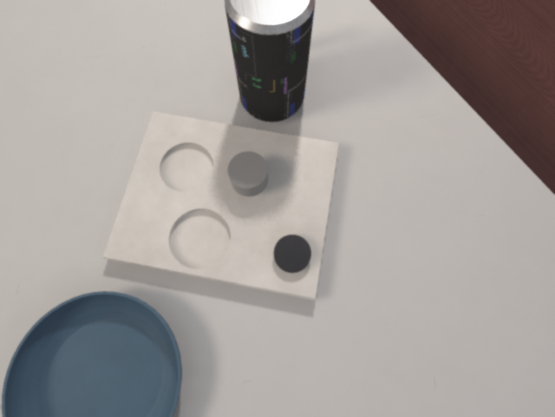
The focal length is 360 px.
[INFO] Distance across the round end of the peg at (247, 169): 3 cm
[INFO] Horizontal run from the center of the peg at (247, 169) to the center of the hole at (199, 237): 7 cm
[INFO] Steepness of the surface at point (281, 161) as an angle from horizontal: 0°
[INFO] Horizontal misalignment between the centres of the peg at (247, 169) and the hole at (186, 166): 6 cm
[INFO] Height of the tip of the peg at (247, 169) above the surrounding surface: 2 cm
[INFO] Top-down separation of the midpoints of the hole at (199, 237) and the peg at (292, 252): 8 cm
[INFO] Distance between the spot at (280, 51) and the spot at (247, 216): 14 cm
